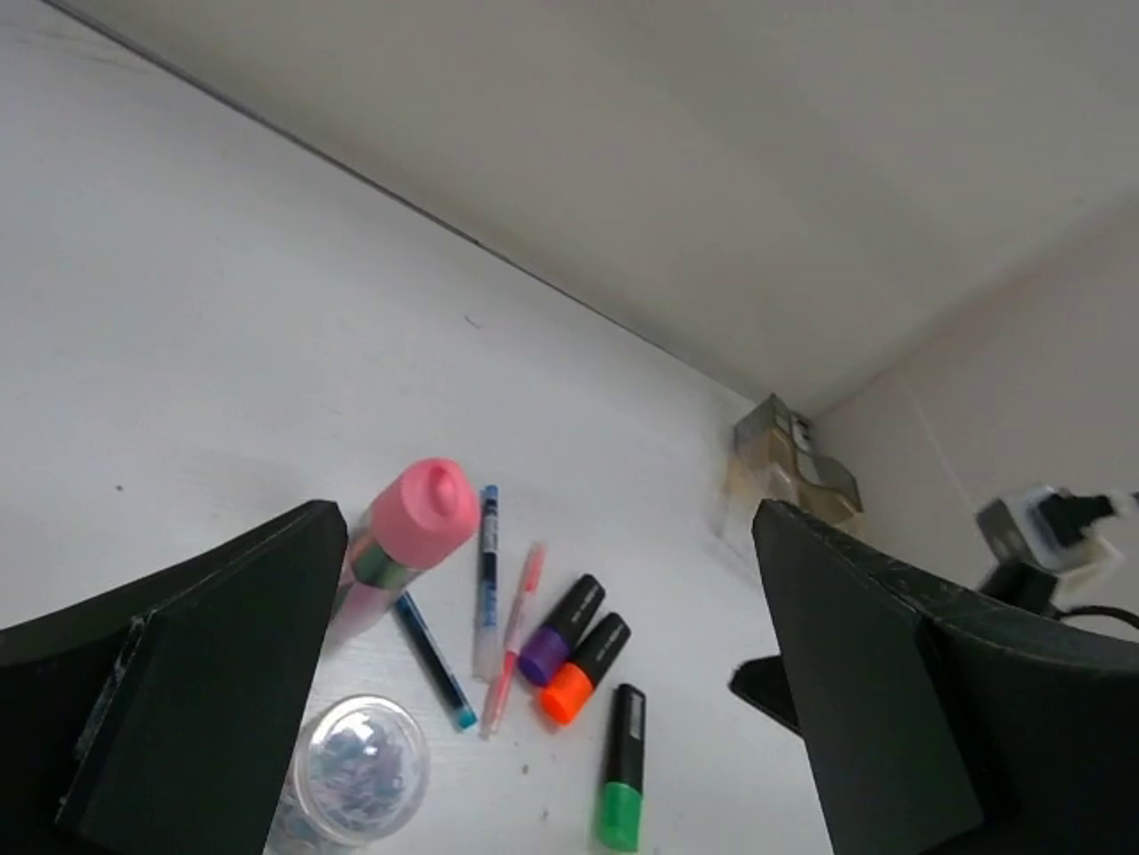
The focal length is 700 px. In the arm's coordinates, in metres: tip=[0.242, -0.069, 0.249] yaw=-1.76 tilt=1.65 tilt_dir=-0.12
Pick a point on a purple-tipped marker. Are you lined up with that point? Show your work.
Purple-tipped marker: pixel (552, 642)
Going straight down, the gripper lands at: (174, 806)
Gap right in the picture: about 0.183 m
Gap up in the picture: about 0.132 m
Picture right, in the arm's axes = (cos(yaw), sin(yaw)) = (cos(-1.76), sin(-1.76)) = (-0.188, -0.982)
Picture up, in the arm's axes = (-sin(yaw), cos(yaw)) = (0.982, -0.188)
Move = gap right * picture right + gap up * picture up = 0.183 * (-0.188, -0.982) + 0.132 * (0.982, -0.188) = (0.095, -0.205) m
Target = tip + move = (0.242, -0.069) + (0.095, -0.205) = (0.337, -0.274) m
Length of the move = sqrt(0.095^2 + (-0.205)^2) = 0.226 m
Lined up (within 0.02 m)? 0.226 >= 0.02, so no
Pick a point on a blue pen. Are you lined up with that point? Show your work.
Blue pen: pixel (488, 658)
Going straight down, the gripper lands at: (174, 806)
Gap right in the picture: about 0.143 m
Gap up in the picture: about 0.113 m
Picture right, in the arm's axes = (cos(yaw), sin(yaw)) = (cos(-1.76), sin(-1.76)) = (-0.188, -0.982)
Picture up, in the arm's axes = (-sin(yaw), cos(yaw)) = (0.982, -0.188)
Move = gap right * picture right + gap up * picture up = 0.143 * (-0.188, -0.982) + 0.113 * (0.982, -0.188) = (0.084, -0.162) m
Target = tip + move = (0.242, -0.069) + (0.084, -0.162) = (0.326, -0.231) m
Length of the move = sqrt(0.084^2 + (-0.162)^2) = 0.182 m
Lined up (within 0.02 m)? 0.182 >= 0.02, so no
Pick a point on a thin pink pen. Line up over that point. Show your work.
Thin pink pen: pixel (495, 695)
Going straight down, the gripper lands at: (174, 806)
Gap right in the picture: about 0.151 m
Gap up in the picture: about 0.091 m
Picture right, in the arm's axes = (cos(yaw), sin(yaw)) = (cos(-1.76), sin(-1.76)) = (-0.188, -0.982)
Picture up, in the arm's axes = (-sin(yaw), cos(yaw)) = (0.982, -0.188)
Move = gap right * picture right + gap up * picture up = 0.151 * (-0.188, -0.982) + 0.091 * (0.982, -0.188) = (0.061, -0.165) m
Target = tip + move = (0.242, -0.069) + (0.061, -0.165) = (0.303, -0.234) m
Length of the move = sqrt(0.061^2 + (-0.165)^2) = 0.176 m
Lined up already (within 0.02 m)? 0.176 >= 0.02, so no
